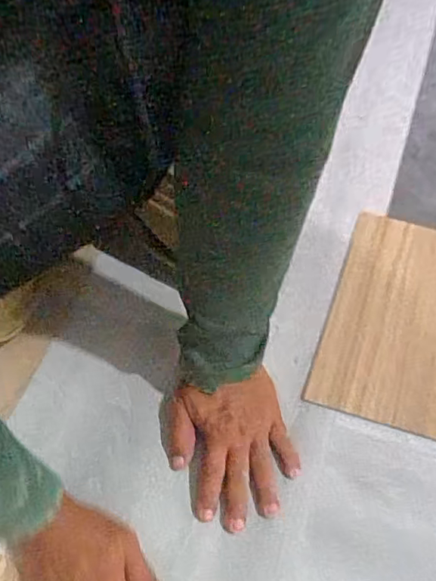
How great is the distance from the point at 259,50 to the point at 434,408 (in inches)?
14.52

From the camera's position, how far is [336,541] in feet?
1.425

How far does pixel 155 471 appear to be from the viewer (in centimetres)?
46.1

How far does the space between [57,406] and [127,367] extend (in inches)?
3.27

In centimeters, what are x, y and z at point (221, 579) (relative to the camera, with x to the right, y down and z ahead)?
(0.4, 24.4, 39.8)

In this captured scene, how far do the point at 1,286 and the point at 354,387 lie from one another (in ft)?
1.138

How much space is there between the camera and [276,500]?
0.445 meters

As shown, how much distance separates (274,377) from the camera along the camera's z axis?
0.532 metres

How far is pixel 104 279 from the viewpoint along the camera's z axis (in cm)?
57.4

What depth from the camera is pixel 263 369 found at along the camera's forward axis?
20.50 inches

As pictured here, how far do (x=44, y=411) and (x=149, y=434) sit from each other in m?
0.108

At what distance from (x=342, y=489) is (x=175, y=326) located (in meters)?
0.231

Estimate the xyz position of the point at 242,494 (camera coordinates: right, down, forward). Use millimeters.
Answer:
(24, 184, 442)

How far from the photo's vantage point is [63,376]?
52.4 centimetres

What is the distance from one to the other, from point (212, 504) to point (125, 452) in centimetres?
9.9

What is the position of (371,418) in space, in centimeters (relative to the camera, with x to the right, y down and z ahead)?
(15.1, 12.9, 51.1)

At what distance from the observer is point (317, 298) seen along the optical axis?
60.6 centimetres

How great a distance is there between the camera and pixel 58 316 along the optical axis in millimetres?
557
